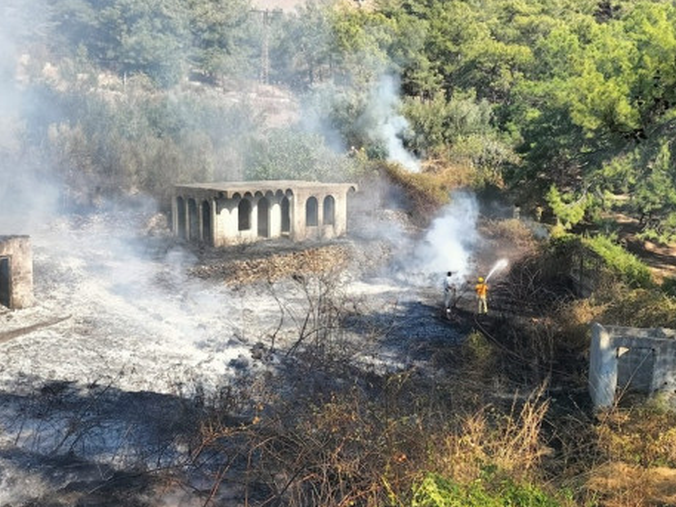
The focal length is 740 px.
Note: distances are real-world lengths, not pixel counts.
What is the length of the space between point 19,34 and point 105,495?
39882mm

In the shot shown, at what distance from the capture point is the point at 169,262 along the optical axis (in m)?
19.0

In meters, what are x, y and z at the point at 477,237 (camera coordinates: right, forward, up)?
(4.24, 22.72, 0.49)

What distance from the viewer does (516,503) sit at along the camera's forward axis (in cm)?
526

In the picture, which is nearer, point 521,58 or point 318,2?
point 521,58

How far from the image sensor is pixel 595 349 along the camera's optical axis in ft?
32.1

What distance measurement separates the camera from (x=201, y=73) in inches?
1838

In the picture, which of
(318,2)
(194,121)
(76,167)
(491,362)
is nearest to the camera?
(491,362)

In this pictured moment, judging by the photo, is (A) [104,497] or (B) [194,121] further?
(B) [194,121]

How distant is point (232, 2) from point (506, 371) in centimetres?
3870

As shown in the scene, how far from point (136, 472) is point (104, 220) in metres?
16.4

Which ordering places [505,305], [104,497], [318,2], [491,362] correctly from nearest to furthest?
[104,497] < [491,362] < [505,305] < [318,2]

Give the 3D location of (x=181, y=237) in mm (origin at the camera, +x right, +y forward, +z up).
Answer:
(-4491, 21269, 463)

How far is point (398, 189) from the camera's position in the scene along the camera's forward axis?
27.7m

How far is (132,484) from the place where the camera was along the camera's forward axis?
761cm

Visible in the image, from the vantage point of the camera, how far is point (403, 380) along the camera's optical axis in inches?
397

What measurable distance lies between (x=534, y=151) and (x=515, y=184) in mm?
1672

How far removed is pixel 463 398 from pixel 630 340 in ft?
7.43

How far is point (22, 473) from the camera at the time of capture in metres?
8.04

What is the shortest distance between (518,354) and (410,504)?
8.11m

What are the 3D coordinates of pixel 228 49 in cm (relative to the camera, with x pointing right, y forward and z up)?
(-674, 4587, 1255)

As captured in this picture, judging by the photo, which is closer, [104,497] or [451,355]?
[104,497]

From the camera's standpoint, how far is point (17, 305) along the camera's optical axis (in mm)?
14718
